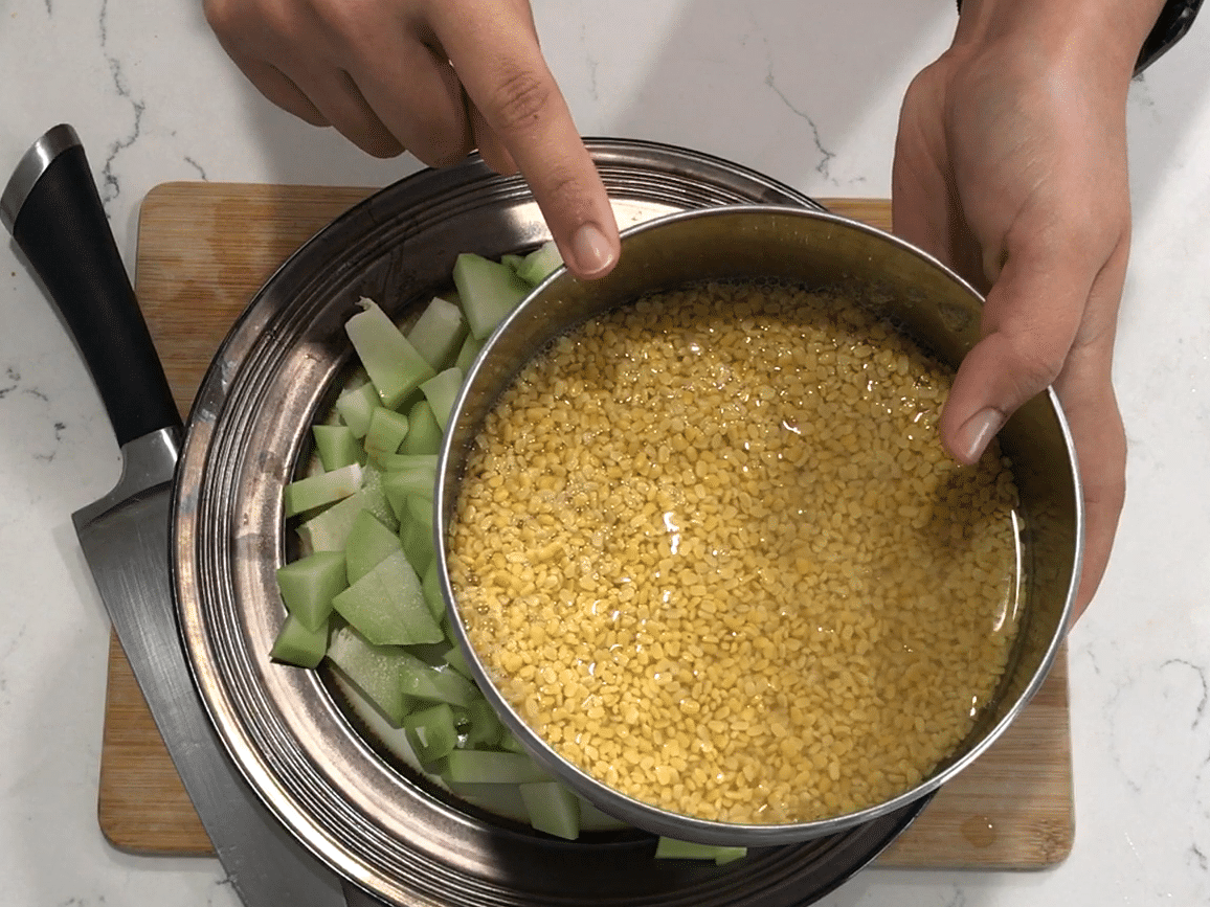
Pick the nearer of the wooden cutting board at (194, 326) and point (962, 561).
point (962, 561)

distance camera point (881, 525)
(in centimeters) Digits only.
50.9

Tell me how far into the scene the large metal bowl at (308, 708) sits, measured from the camera. (in centimeters) Digits only.
57.7

Compute the depth of the kitchen knife at (146, 575) in camera coordinates. (in centimeters) Digits only.
59.2

Camera-to-point (1178, 221) range in centimeters? Digits only.
66.3

Not the pixel distance, the real one: how far is the large metal bowl at (308, 708) from the wooden cutting board at (194, 326) in centimeters? Digits only.
14.4

Camera-to-point (667, 692) range in centimeters? Digits only.
49.9

